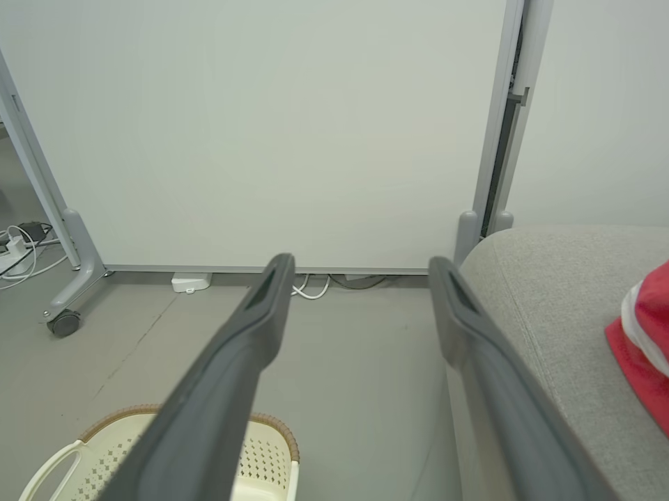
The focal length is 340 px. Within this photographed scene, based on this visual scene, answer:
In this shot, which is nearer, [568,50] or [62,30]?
[568,50]

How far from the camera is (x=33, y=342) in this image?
823 millimetres

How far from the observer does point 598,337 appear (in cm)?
27.4

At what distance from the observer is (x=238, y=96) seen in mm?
667

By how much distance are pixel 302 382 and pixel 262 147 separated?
486mm

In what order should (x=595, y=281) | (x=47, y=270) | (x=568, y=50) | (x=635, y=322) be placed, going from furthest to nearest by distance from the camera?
(x=47, y=270) → (x=568, y=50) → (x=595, y=281) → (x=635, y=322)

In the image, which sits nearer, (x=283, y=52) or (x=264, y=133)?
(x=283, y=52)

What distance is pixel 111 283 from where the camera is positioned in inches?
39.44

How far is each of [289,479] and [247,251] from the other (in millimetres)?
571

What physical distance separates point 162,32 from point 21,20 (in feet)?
0.91

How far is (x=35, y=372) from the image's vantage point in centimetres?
74.7

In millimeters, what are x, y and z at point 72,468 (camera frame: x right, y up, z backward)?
(-327, -273, -434)

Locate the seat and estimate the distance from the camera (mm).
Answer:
[548,291], 339 mm

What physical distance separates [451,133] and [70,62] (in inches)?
29.54

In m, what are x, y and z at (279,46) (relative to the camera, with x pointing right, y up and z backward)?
(-0.098, 0.367, -0.611)

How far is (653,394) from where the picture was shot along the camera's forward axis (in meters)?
0.21

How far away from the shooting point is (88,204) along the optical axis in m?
0.85

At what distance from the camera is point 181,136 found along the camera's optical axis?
0.73 m
